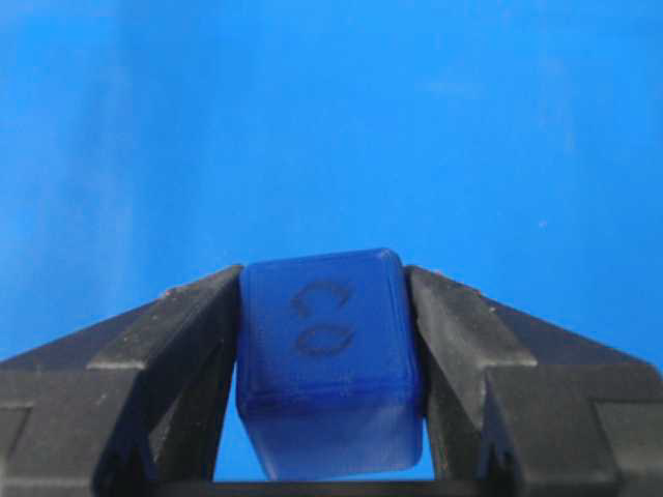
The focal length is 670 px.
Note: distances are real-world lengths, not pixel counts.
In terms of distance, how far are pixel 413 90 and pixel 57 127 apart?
7.73 inches

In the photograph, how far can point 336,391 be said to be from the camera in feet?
0.41

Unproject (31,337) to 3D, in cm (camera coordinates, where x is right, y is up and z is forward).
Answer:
(-14.1, -3.8, 32.0)

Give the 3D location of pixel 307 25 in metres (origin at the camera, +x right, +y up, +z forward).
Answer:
(-0.012, 0.136, 0.394)

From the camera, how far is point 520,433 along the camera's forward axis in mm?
82

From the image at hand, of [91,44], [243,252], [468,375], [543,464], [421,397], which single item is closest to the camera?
[543,464]

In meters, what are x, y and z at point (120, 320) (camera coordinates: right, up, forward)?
(-0.034, -0.010, 0.112)

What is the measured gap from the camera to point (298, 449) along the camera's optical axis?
134 mm

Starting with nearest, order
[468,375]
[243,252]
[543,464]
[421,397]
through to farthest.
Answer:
[543,464], [468,375], [421,397], [243,252]

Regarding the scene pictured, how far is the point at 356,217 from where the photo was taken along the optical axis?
1.150 ft

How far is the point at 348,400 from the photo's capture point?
0.12 metres

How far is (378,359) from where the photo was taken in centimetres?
12.6

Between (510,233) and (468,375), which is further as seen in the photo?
(510,233)

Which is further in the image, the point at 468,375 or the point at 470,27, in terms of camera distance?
the point at 470,27

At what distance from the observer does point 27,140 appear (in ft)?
1.18

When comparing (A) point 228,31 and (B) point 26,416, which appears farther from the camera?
(A) point 228,31

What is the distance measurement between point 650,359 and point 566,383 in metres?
0.28

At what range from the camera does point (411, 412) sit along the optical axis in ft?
0.41

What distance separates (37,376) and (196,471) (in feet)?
0.15

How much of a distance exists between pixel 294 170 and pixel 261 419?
9.69 inches

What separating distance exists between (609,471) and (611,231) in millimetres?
301

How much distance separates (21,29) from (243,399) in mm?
343

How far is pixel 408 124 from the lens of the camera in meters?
0.37
